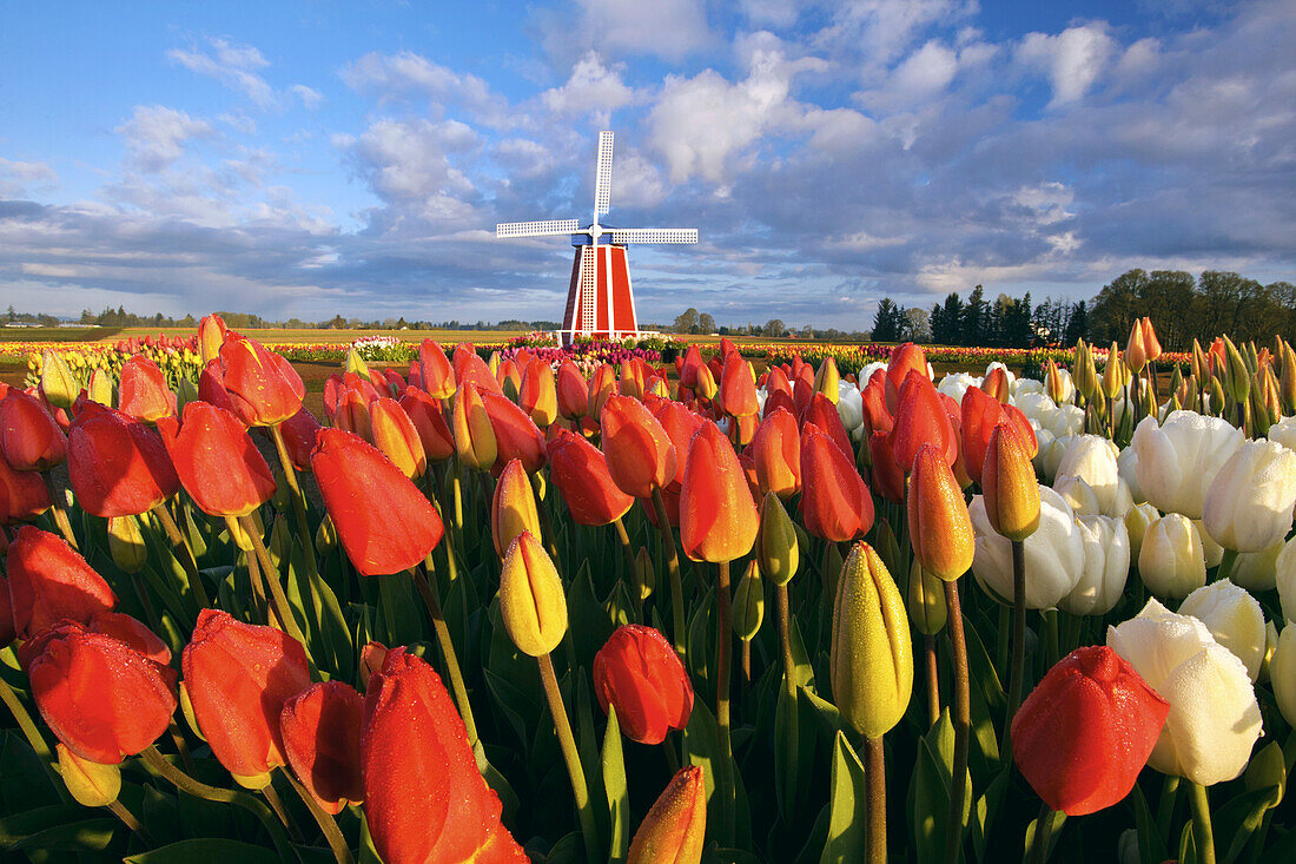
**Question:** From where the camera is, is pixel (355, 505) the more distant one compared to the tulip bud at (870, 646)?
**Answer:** Yes.

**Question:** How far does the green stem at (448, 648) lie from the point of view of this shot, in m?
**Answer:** The green stem at (448, 648) sits about 0.382 metres away.

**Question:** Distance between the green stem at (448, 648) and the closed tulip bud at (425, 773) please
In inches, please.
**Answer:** Around 6.3 inches, point to point.

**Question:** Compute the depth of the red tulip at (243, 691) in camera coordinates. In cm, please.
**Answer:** Around 27.4 centimetres.

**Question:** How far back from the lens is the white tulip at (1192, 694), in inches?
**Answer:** That's 11.4 inches.

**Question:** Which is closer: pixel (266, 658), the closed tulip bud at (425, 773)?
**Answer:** The closed tulip bud at (425, 773) is closer.

